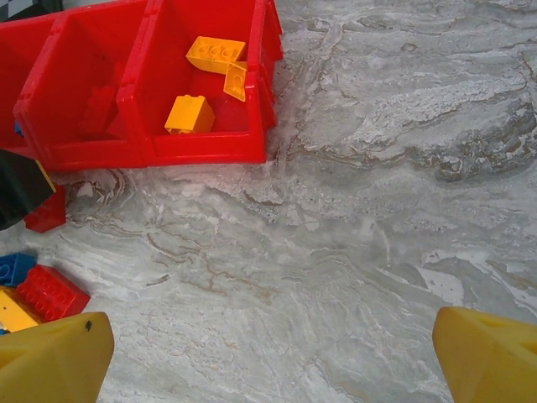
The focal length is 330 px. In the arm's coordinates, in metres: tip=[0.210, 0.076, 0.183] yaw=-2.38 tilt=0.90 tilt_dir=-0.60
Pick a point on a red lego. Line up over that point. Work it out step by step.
Red lego: at (47, 291)
Where the gripper would land: (331, 341)
Error right in the image ≈ -0.253 m
Error up in the image ≈ 0.046 m
Image right, in the arm's axes = (cos(yaw), sin(yaw)) = (cos(-2.38), sin(-2.38)) = (-0.724, -0.690)
Image up, in the arm's axes = (-sin(yaw), cos(yaw)) = (0.690, -0.724)
Move = error right · image right + error up · image up = -0.253 · (-0.724, -0.690) + 0.046 · (0.690, -0.724) = (0.215, 0.141) m
Goal = tip + move = (0.210, 0.076) + (0.215, 0.141) = (0.425, 0.217) m
Length of the move = √(0.215² + 0.141²) = 0.257 m
Lined up already (within 0.02 m)? 0.257 ≥ 0.02, so no
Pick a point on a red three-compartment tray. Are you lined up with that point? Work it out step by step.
Red three-compartment tray: at (94, 75)
Where the gripper would land: (331, 341)
Error right in the image ≈ -0.252 m
Error up in the image ≈ 0.298 m
Image right, in the arm's axes = (cos(yaw), sin(yaw)) = (cos(-2.38), sin(-2.38)) = (-0.724, -0.690)
Image up, in the arm's axes = (-sin(yaw), cos(yaw)) = (0.690, -0.724)
Move = error right · image right + error up · image up = -0.252 · (-0.724, -0.690) + 0.298 · (0.690, -0.724) = (0.388, -0.042) m
Goal = tip + move = (0.210, 0.076) + (0.388, -0.042) = (0.598, 0.034) m
Length of the move = √(0.388² + (-0.042)²) = 0.390 m
Lined up (within 0.02 m)? 0.390 ≥ 0.02, so no
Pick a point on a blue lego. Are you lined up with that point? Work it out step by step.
Blue lego: at (15, 264)
Where the gripper would land: (331, 341)
Error right in the image ≈ -0.297 m
Error up in the image ≈ 0.074 m
Image right, in the arm's axes = (cos(yaw), sin(yaw)) = (cos(-2.38), sin(-2.38)) = (-0.724, -0.690)
Image up, in the arm's axes = (-sin(yaw), cos(yaw)) = (0.690, -0.724)
Move = error right · image right + error up · image up = -0.297 · (-0.724, -0.690) + 0.074 · (0.690, -0.724) = (0.266, 0.151) m
Goal = tip + move = (0.210, 0.076) + (0.266, 0.151) = (0.476, 0.227) m
Length of the move = √(0.266² + 0.151²) = 0.306 m
Lined up (within 0.02 m)? 0.306 ≥ 0.02, so no
